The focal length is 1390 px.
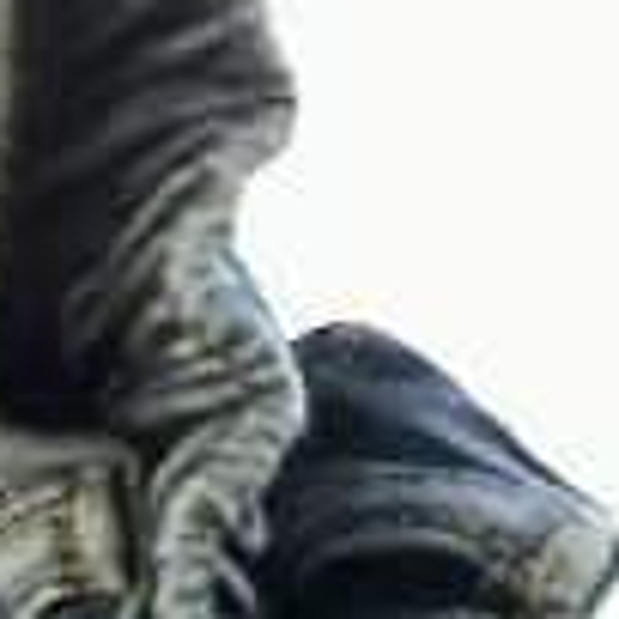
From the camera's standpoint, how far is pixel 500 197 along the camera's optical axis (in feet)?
0.704

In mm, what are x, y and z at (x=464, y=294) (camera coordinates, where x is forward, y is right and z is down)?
(221, 24, -2)

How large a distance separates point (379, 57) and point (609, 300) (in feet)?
0.165

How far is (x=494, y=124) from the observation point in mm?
212

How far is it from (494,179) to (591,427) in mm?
40

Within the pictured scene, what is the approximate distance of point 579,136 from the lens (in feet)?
0.676

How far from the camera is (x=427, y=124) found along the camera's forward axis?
0.218 metres

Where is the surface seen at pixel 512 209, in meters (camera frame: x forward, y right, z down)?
(0.214, 0.030, -0.015)

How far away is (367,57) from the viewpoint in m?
0.219

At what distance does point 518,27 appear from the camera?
207mm

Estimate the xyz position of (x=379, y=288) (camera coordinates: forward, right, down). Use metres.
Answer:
(0.228, 0.011, -0.003)

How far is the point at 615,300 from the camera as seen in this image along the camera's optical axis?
209 mm

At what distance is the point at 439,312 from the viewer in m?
0.224

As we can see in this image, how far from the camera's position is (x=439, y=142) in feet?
0.713

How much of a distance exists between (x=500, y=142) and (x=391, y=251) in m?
0.025
